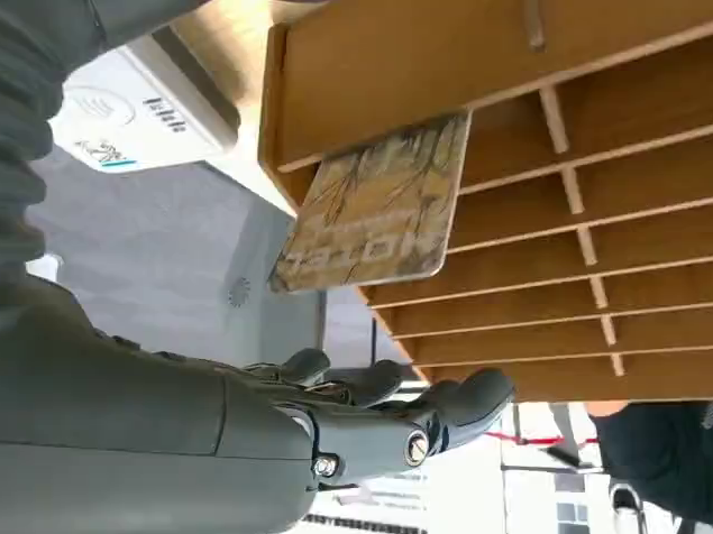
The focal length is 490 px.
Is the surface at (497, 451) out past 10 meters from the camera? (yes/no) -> no
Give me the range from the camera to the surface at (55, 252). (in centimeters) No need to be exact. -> about 256 centimeters
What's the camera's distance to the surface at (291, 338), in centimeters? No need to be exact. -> about 135 centimeters
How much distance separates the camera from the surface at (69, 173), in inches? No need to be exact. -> about 71 inches
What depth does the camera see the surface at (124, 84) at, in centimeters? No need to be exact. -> about 19 centimeters
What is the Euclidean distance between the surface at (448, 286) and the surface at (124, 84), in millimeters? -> about 152 millimeters
